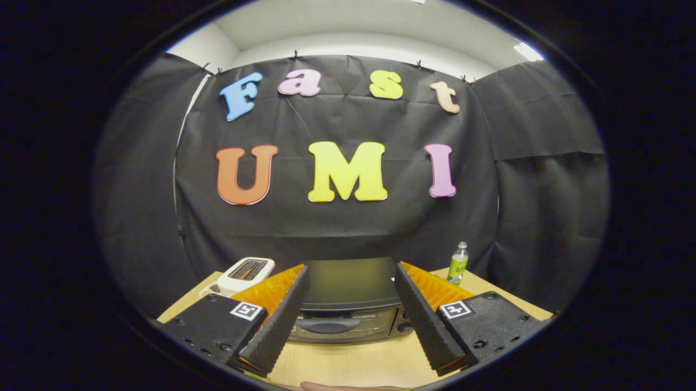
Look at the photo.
Report the depth value at the green-labelled bottle seen at (458, 264). (in cm) No need to be exact. Just the number.
Answer:
48
I want to know how far the black toaster oven seen at (348, 290) is from the camera. (in cm) No need to be exact. Just the number.
Answer:
32
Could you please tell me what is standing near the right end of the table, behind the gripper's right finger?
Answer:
It is a small clear bottle with a green label.
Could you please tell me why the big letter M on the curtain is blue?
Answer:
The M is actually yellow.
Let me know whether the spot at (390, 163) is farther from the camera than 40 cm.
Answer:
yep
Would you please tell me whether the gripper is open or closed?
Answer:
It is open.
